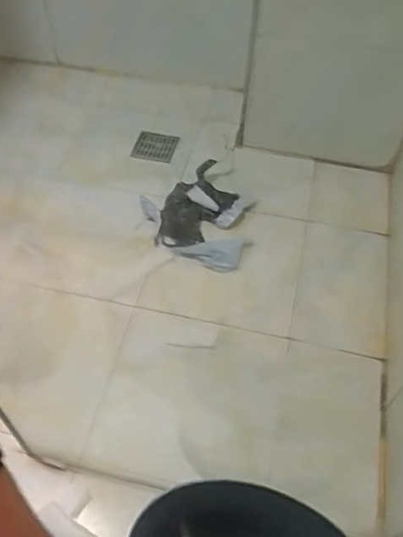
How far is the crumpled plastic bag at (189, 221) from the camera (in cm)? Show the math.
Opposite edges: (182, 182), (231, 271)
Physical size ≈ 22.1 cm
Size in the image = √((231 - 182)² + (271 - 182)²) = 102 px
Focal length ≈ 530 px
Depth = focal length · physical size / size in the image = 530 · 22.1 / 102 = 114.8 cm
